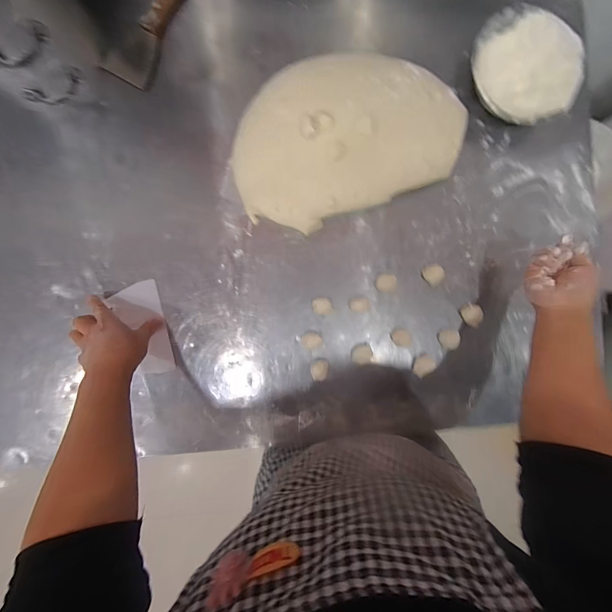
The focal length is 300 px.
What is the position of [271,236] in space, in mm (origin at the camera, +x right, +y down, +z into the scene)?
(-56, -118, 517)

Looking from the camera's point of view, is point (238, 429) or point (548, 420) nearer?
point (548, 420)

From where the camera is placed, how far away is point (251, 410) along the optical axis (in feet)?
1.697

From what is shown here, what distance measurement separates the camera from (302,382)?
516 millimetres

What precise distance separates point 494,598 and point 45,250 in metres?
0.681

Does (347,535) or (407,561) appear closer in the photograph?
(407,561)

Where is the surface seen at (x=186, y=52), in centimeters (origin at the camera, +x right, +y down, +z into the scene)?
(-22.2, -47.4, 58.4)

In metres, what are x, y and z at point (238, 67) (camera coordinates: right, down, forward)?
(-0.143, -0.518, 0.672)

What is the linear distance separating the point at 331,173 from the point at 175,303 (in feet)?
1.075

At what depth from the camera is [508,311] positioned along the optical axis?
0.514 meters

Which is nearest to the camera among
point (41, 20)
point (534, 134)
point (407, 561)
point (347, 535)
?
point (407, 561)

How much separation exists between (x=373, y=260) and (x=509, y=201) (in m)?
0.265

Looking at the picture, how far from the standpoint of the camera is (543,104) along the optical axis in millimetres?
472

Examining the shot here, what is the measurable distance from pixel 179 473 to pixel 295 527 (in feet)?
1.403

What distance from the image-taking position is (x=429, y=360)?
511 mm

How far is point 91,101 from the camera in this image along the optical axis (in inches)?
20.49

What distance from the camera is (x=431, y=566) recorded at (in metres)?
0.195

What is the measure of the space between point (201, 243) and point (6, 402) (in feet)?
1.313

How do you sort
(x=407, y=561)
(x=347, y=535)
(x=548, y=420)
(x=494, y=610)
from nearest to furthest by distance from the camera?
(x=494, y=610) → (x=407, y=561) → (x=347, y=535) → (x=548, y=420)

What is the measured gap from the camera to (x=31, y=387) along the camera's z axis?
0.513 meters

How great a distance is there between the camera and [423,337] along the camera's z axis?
0.513m

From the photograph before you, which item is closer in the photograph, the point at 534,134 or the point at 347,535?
the point at 347,535

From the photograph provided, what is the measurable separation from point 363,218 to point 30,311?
557 mm
